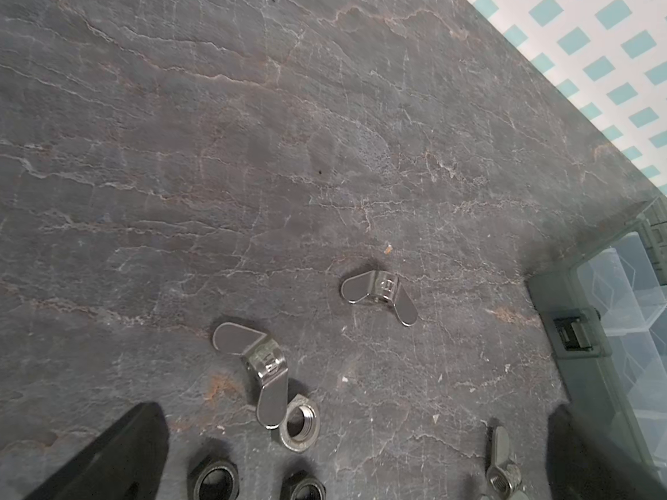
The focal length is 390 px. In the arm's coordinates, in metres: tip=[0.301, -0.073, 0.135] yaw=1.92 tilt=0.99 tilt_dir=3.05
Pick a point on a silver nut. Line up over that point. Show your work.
Silver nut: pixel (301, 421)
Spot straight below the gripper: (208, 405)
Gap right in the image ≈ 0.051 m
Gap up in the image ≈ -0.009 m
Image right, in the arm's axes = (cos(yaw), sin(yaw)) = (cos(1.92), sin(1.92)) = (-0.342, 0.940)
Image up, in the arm's axes = (-sin(yaw), cos(yaw)) = (-0.940, -0.342)
Move = gap right × image right + gap up × image up = 0.051 × (-0.342, 0.940) + (-0.009) × (-0.940, -0.342) = (-0.009, 0.051) m
New position = tip + move = (0.301, -0.073) + (-0.009, 0.051) = (0.292, -0.022) m
Distance to move = √((-0.009)² + 0.051²) = 0.052 m
Lined up already (within 0.02 m)? 0.052 ≥ 0.02, so no
